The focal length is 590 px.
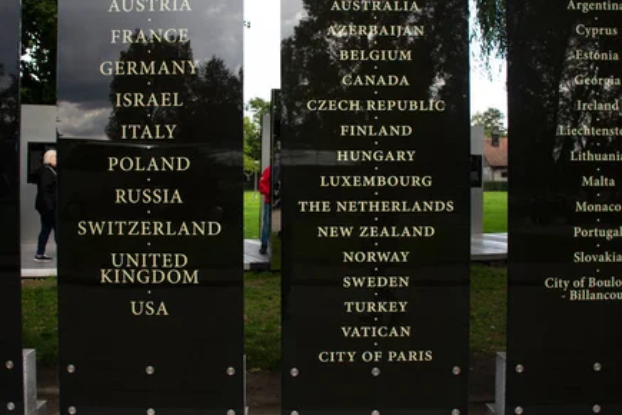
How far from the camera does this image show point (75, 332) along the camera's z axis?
10.9 ft

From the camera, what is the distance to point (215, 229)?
3331 mm

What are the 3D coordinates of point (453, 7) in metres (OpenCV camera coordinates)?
(0.82, -1.14, 3.39)

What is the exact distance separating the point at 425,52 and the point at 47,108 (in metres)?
10.0

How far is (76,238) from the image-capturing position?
3294 mm

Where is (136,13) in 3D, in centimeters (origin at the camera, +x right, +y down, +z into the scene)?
(-100, -111, 327)

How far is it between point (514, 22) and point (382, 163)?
1.12m

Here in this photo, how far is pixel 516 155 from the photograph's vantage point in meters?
3.46

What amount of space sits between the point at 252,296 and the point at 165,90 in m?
4.93

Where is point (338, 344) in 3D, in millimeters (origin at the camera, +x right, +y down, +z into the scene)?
(150, 775, 3424)

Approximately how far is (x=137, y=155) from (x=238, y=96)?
0.66 meters

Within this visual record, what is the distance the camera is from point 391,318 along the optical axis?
3.44 meters

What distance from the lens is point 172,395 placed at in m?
3.35

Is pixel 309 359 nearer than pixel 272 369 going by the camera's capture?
Yes

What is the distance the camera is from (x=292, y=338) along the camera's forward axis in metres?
3.39

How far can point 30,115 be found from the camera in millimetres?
11250

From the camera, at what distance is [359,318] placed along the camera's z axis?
3.43 metres

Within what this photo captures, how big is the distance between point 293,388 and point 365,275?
29.6 inches

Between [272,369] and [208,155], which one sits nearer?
[208,155]

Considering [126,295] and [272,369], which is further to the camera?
[272,369]

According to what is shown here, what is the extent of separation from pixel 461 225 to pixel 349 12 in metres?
1.37
